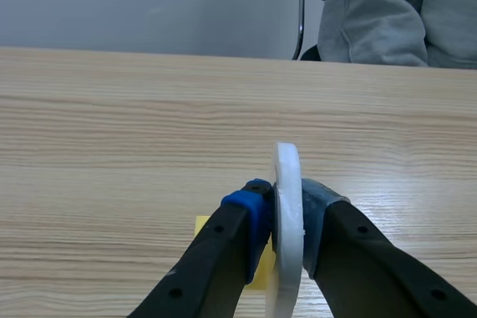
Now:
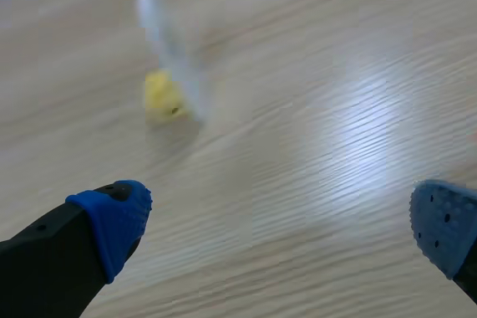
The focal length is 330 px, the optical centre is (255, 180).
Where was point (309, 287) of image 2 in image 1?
out of view
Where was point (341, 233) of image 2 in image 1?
out of view
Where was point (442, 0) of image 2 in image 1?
out of view
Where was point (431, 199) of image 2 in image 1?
on the gripper
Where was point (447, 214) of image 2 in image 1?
on the gripper
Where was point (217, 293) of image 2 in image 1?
out of view
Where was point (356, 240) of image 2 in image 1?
out of view
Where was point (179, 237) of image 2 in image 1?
out of view
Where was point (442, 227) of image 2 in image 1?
on the gripper
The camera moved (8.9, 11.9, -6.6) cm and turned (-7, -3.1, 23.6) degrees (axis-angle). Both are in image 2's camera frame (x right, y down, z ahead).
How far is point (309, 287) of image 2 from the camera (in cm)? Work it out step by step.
Match in image 1: out of view, so can't triangulate
Estimated depth: about 18.8 cm
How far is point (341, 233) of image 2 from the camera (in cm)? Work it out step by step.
Match in image 1: out of view, so can't triangulate
Estimated depth: about 19.7 cm
